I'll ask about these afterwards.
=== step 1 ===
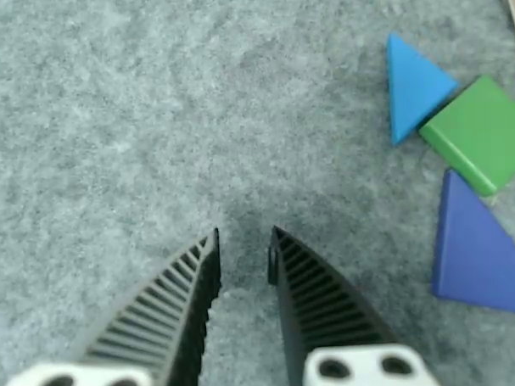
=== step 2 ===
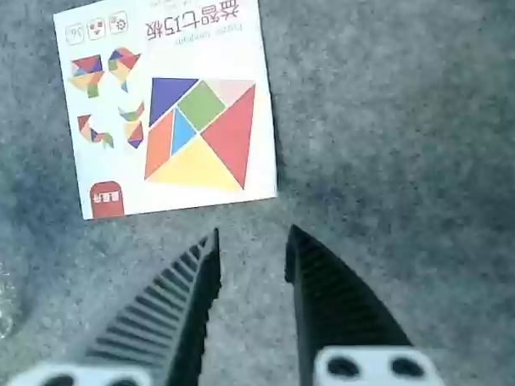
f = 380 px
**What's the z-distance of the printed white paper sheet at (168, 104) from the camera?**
The estimated depth of the printed white paper sheet at (168, 104) from the camera is 0.178 metres.

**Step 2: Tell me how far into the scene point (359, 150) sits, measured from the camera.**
Looking through the camera, point (359, 150) is about 0.157 metres away.

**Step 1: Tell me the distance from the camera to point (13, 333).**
Point (13, 333) is at a depth of 0.152 metres.

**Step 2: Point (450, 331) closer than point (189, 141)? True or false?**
true

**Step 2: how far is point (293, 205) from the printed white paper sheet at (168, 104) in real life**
As the crow flies, the printed white paper sheet at (168, 104) to point (293, 205) is 0.074 metres.

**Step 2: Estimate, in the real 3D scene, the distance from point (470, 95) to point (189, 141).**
As the crow flies, point (470, 95) to point (189, 141) is 0.116 metres.

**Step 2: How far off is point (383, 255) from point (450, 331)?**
The real-world distance between point (450, 331) and point (383, 255) is approximately 0.038 metres.

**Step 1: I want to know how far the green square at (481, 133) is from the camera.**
The image puts the green square at (481, 133) at a depth of 0.143 metres.

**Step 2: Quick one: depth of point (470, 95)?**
Point (470, 95) sits 0.143 metres from the camera.

